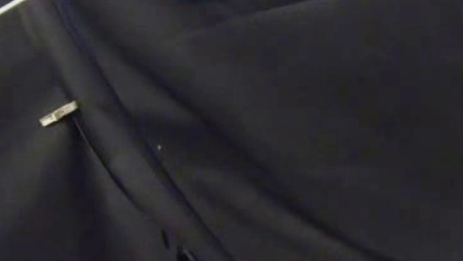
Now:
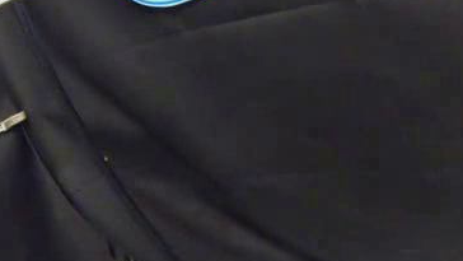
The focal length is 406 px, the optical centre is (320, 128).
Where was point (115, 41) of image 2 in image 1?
[162, 29]
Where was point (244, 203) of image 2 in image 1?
[300, 193]
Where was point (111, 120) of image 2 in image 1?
[162, 109]
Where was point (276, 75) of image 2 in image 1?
[332, 61]
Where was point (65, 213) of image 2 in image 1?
[116, 202]
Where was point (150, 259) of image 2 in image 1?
[202, 248]
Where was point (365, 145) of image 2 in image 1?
[426, 135]
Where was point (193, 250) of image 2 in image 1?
[247, 239]
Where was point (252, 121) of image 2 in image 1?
[307, 109]
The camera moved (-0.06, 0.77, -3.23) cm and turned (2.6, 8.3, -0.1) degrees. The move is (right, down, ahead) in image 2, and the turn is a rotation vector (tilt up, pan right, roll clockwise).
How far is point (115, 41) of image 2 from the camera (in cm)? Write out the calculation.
Same point in image 1: (162, 29)
Lens distortion: too large to triangulate
Depth by eye ≈ 69.2 cm
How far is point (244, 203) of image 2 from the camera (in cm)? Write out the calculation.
Same point in image 1: (300, 193)
Lens distortion: too large to triangulate
Depth by eye ≈ 79.6 cm
